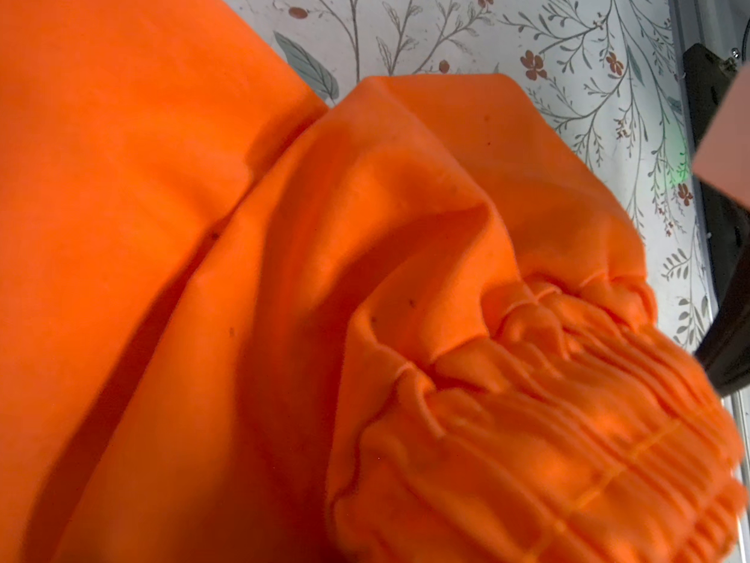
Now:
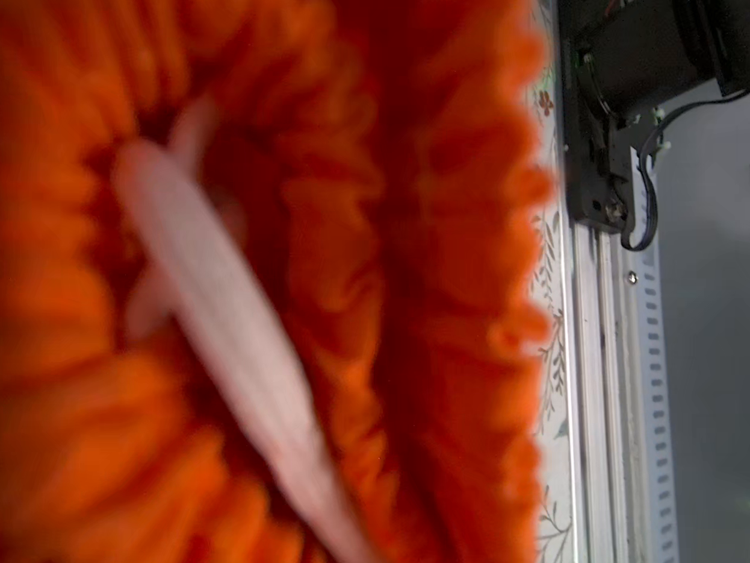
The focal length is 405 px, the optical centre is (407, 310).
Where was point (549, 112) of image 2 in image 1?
[689, 202]
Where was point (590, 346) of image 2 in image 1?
out of view
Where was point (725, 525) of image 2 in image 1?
out of view
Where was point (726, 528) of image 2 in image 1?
out of view
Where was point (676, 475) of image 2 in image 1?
out of view
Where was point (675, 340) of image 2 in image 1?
out of view
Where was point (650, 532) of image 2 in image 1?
out of view
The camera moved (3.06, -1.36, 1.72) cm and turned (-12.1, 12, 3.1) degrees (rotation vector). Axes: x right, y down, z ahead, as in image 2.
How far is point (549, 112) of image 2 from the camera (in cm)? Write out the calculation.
Same point in image 1: (689, 202)
Lens distortion: small, but non-square pixels can throw off triangulation
Estimated depth ≈ 25.9 cm
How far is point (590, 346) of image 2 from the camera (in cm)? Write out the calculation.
Same point in image 1: out of view, so can't triangulate
Estimated depth ≈ 26.4 cm
